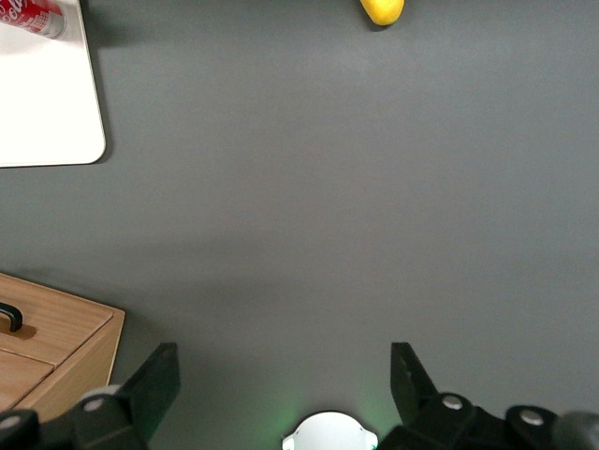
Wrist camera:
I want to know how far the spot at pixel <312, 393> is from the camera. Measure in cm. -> Its depth is about 70cm.
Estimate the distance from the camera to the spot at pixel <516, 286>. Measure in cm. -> The spot at pixel <516, 286> sits about 65cm away.
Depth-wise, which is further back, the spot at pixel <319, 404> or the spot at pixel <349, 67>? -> the spot at pixel <319, 404>
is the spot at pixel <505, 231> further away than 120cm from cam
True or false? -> False
